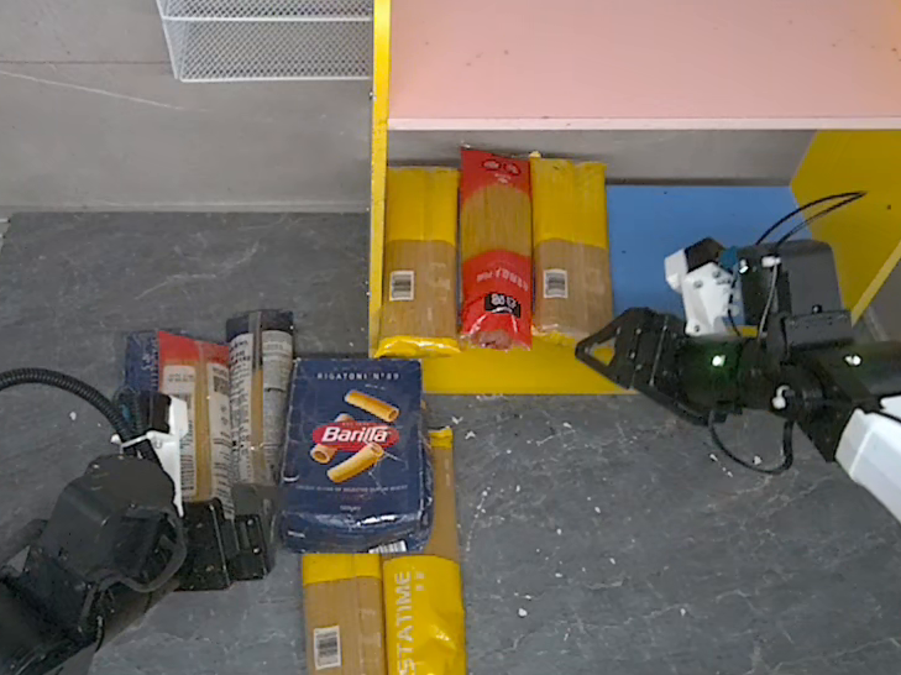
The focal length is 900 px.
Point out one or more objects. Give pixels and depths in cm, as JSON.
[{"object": "yellow spaghetti pack top", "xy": [420, 208], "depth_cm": 100.0}]
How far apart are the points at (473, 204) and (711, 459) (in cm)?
38.4
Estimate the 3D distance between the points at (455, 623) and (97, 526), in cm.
46.4
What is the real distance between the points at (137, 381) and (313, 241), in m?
0.314
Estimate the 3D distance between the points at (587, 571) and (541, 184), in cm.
42.3
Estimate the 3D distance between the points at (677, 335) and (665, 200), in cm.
36.1
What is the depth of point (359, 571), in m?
0.881
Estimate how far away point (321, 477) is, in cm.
89.0
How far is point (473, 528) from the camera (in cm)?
94.2
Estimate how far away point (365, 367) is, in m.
0.980
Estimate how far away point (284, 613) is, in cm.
88.6
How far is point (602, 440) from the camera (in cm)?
100.8
